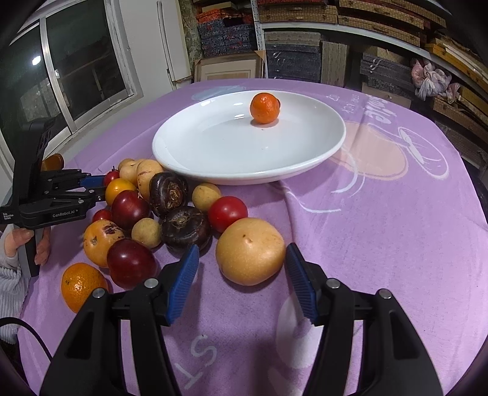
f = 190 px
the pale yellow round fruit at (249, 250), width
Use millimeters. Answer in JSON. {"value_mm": 45}
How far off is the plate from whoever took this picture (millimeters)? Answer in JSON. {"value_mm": 255}
